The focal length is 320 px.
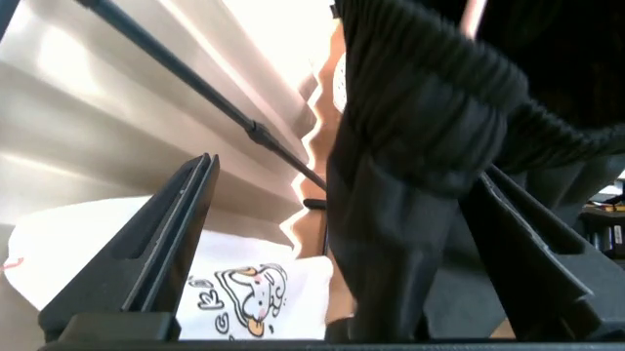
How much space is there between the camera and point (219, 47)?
79.8 centimetres

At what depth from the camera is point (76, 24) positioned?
0.50 metres

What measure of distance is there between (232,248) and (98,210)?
1.013 feet

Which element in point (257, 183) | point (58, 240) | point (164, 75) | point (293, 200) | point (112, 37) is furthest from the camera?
point (293, 200)

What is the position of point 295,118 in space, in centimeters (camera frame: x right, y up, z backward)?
(-6.2, 21.8, -124.0)

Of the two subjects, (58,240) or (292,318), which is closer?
(58,240)

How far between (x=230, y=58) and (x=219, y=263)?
53.9 centimetres

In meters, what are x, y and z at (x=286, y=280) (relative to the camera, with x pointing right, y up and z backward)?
(-0.052, -0.220, -0.660)

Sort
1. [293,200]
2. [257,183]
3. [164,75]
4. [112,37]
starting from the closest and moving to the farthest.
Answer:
[112,37]
[164,75]
[257,183]
[293,200]

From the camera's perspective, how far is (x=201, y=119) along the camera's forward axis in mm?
821

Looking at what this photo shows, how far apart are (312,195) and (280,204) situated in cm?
21.1

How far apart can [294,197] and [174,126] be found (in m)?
0.65

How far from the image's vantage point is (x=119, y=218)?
50.2cm

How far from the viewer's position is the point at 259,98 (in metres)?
1.00

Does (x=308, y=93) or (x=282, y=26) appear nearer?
(x=282, y=26)

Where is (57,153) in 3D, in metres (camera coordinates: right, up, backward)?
(-0.408, 0.033, -0.505)

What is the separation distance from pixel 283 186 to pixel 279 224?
18.8 cm

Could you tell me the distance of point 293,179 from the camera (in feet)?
4.39

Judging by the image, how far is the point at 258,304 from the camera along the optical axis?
54.6cm

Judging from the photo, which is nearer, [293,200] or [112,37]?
[112,37]

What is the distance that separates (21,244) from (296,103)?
3.241ft

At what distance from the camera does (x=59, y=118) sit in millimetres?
466

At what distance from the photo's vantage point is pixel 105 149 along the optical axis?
1.820ft
